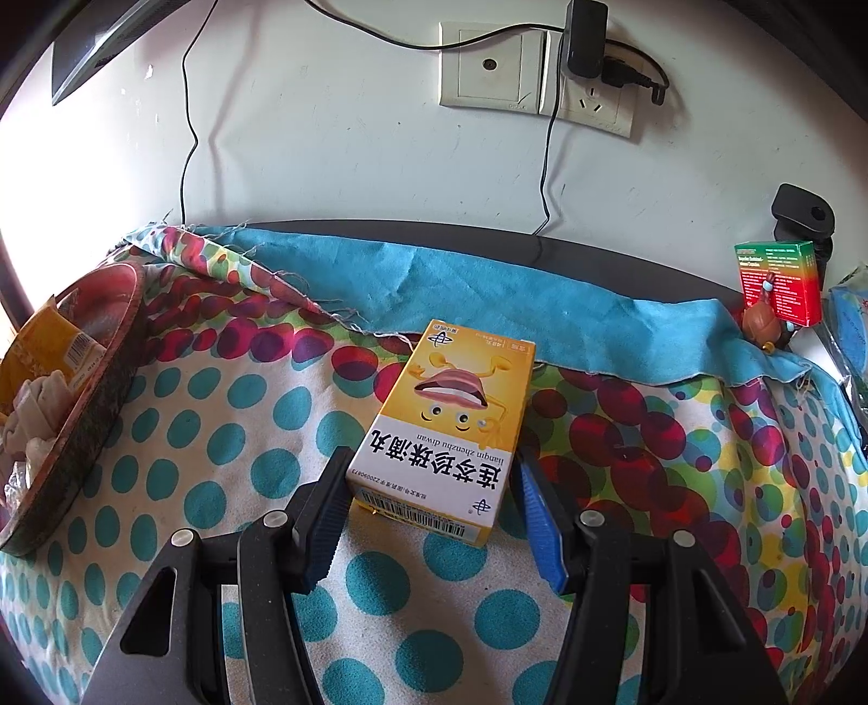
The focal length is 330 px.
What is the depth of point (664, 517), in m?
0.115
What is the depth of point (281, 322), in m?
0.197
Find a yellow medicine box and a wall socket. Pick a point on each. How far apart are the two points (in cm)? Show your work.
Yellow medicine box: at (432, 461), depth ≈ 10.6 cm
Wall socket: at (592, 103), depth ≈ 18.6 cm
Offset across the image ≈ 28.2 cm
Depth offset = 18.6 - 10.6 = 8.0 cm
Total distance = √(offset across the image² + depth offset²) = √(28.2² + 8.0²) = 29.3 cm
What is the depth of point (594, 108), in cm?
18.9
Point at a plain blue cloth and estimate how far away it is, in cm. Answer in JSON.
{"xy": [580, 326], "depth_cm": 20.0}
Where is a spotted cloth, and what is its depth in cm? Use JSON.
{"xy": [248, 385], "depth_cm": 16.6}
